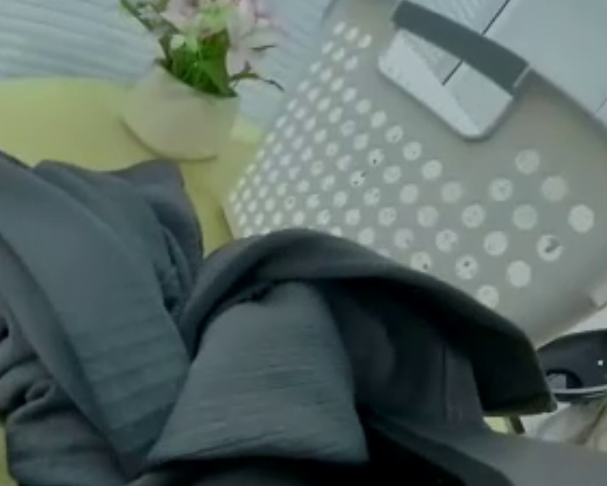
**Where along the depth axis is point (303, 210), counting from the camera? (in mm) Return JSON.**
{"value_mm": 228}

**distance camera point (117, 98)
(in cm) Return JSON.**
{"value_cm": 32.6}

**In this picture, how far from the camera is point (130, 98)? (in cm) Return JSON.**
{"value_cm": 29.1}

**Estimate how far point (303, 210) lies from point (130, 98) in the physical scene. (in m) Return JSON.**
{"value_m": 0.225}

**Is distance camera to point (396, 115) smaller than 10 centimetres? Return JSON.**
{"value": false}

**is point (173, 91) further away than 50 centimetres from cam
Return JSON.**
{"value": false}

